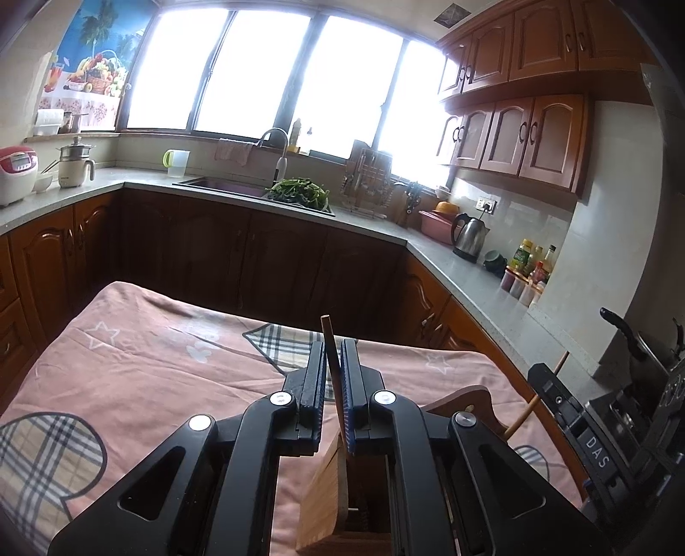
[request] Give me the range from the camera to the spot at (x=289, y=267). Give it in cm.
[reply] around 120.5 cm
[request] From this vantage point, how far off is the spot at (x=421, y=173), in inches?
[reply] around 69.0 in
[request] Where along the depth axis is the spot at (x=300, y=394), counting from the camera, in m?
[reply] around 0.084 m
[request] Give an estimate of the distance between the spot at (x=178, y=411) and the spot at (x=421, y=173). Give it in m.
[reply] around 1.976 m
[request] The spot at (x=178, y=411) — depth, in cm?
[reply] around 23.1 cm
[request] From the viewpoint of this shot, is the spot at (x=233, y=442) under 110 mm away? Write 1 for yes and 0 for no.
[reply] 1
